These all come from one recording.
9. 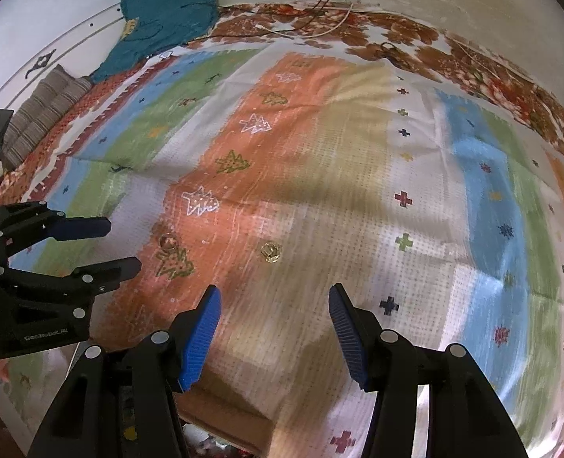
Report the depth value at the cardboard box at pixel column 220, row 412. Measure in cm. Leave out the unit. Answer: 13.7
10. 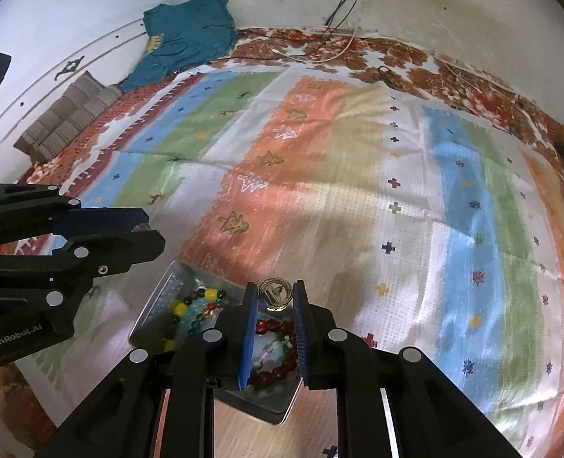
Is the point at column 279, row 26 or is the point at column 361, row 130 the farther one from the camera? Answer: point at column 279, row 26
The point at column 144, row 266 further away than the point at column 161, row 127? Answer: No.
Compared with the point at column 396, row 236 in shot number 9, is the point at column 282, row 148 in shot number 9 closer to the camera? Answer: No.
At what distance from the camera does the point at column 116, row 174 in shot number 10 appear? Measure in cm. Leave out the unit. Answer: 36.7
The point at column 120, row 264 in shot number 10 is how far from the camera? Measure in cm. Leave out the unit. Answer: 9.2
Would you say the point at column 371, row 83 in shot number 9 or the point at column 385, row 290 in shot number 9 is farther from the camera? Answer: point at column 371, row 83 in shot number 9
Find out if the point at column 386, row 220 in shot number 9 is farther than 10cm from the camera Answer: Yes.
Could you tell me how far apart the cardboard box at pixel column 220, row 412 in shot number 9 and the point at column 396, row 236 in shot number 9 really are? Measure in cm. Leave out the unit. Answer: 20.2
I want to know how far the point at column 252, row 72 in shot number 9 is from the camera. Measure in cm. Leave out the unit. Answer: 36.2
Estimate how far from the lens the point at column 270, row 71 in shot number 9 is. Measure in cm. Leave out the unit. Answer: 36.0
